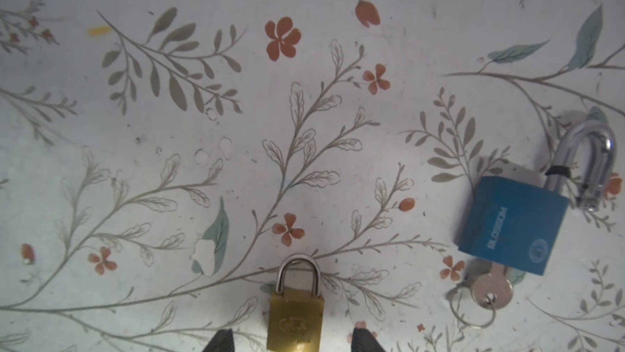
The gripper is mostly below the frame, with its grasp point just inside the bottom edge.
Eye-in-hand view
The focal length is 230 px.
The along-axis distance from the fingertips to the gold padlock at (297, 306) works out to 1.3 cm.
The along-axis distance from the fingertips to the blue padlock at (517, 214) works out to 2.7 cm.
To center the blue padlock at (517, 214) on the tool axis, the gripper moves 9.8 cm right and 4.0 cm up.
